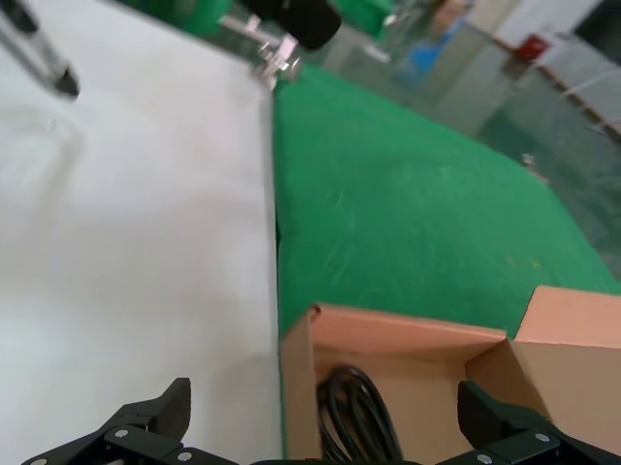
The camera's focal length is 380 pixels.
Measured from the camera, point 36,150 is 0.276 meters away.
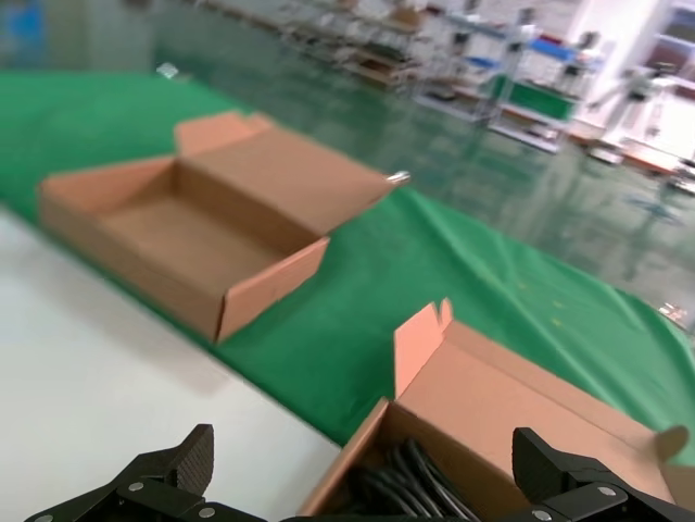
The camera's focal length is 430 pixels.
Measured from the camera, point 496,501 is 0.304 meters away.
